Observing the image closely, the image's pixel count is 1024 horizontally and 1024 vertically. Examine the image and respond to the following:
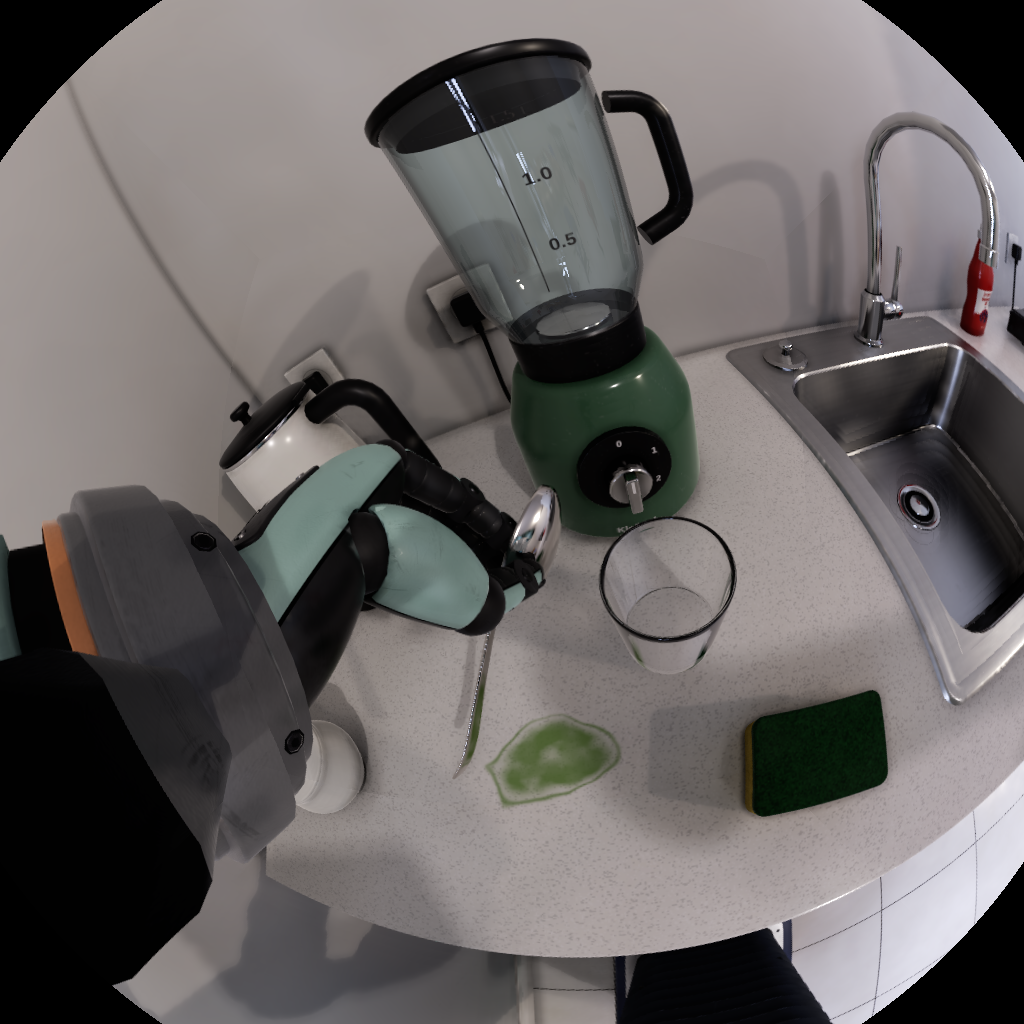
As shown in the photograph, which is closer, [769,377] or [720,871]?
[720,871]

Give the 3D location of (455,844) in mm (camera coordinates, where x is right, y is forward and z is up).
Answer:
(-43, 202, -252)

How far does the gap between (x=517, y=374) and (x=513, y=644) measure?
221mm

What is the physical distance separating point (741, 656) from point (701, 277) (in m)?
0.455

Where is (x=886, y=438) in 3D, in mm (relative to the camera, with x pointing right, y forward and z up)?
(653, 408, 128)

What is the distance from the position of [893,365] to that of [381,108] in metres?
0.678

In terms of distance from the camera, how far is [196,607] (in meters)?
0.030

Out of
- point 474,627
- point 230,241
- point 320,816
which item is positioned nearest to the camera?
point 474,627

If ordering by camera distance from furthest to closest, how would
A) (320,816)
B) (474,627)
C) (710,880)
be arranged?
(320,816), (710,880), (474,627)

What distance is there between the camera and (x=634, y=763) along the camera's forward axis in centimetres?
20.6

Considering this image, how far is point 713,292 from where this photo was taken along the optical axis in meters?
0.398

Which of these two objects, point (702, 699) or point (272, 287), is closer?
point (702, 699)

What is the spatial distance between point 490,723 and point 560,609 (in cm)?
11.2

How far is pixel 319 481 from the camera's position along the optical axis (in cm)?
7.7

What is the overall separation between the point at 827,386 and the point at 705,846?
0.539 metres

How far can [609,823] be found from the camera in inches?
7.20

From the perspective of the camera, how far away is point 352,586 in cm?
6.5

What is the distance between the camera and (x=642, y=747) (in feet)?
0.692

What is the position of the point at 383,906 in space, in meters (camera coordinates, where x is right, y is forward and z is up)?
(-0.106, 0.170, -0.325)

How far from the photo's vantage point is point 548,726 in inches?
9.67

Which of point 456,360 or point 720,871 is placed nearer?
point 720,871

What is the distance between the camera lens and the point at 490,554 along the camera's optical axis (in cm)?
15.7

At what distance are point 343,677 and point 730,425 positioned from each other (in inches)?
19.72
